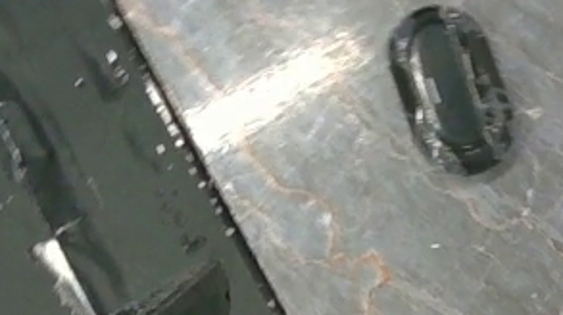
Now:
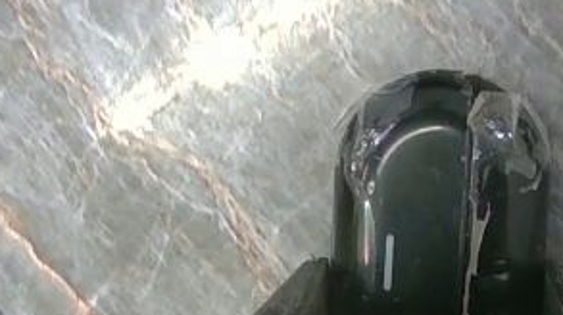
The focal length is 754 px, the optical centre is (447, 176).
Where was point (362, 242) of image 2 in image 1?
[399, 51]
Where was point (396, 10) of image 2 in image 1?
out of view
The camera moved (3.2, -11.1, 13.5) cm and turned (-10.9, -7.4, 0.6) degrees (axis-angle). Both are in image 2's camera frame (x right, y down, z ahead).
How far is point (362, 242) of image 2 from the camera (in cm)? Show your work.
Same point in image 1: (399, 51)
Lens distortion: small
With the camera's turn undone = (399, 51) rotated by (10.9, 7.4, -0.6) degrees = (495, -103)
Parallax in y = -103 - 242 = -345 px
Pixels from centre = -103 - 176 = -279 px
Depth = (focal length × move down - pixels from centre × move ahead) / parallax = (754 × (-11.1) - (-279) × 13.5) / (-345) = (-8369.4 - (-3766.5)) / (-345) = -4602.9 / (-345) = 13.3 cm
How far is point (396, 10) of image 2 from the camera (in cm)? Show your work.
Same point in image 1: out of view, so can't triangulate
Depth ≈ 15.0 cm
